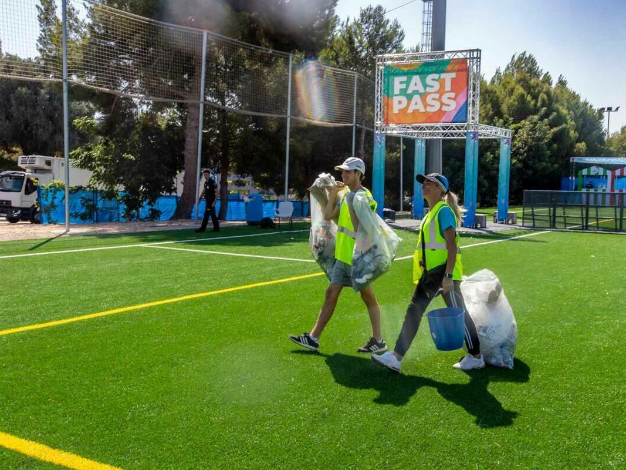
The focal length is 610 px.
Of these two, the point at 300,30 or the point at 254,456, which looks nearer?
the point at 254,456

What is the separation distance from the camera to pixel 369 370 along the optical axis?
4970 millimetres

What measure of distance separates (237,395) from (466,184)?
1910 centimetres

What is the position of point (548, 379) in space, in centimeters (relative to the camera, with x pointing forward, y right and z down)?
(471, 183, 113)

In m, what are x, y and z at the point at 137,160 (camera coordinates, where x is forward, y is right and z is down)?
(24.58, -7.09, -3.00)

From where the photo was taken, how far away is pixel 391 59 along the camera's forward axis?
22.5m

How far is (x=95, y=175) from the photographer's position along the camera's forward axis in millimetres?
24728

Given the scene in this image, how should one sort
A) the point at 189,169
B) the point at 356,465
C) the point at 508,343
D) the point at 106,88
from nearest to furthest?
1. the point at 356,465
2. the point at 508,343
3. the point at 106,88
4. the point at 189,169

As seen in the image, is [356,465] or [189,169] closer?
[356,465]

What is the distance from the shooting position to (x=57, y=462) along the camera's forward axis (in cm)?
327

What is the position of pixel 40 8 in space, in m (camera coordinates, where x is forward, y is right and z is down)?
(16.01, -7.18, -5.95)

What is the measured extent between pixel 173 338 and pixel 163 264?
17.3 feet

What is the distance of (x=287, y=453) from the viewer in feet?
11.2

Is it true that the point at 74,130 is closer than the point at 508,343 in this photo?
No

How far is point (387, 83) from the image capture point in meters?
22.1

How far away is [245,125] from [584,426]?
955 inches

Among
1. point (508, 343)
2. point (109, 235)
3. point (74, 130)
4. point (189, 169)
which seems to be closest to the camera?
point (508, 343)

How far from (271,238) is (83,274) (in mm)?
7542

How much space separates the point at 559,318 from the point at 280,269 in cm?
491

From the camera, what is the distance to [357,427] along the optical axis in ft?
12.4

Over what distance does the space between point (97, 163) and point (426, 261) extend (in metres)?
22.4

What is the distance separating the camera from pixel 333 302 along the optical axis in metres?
5.43

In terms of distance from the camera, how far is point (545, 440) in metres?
3.62
